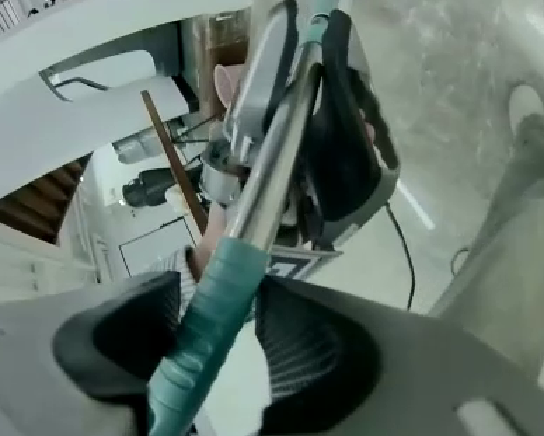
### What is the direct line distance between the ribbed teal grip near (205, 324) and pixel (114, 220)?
429 centimeters

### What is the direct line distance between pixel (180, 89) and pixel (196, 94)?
17 centimeters

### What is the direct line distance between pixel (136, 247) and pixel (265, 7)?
257 centimeters

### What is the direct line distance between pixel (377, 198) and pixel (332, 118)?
5 centimeters

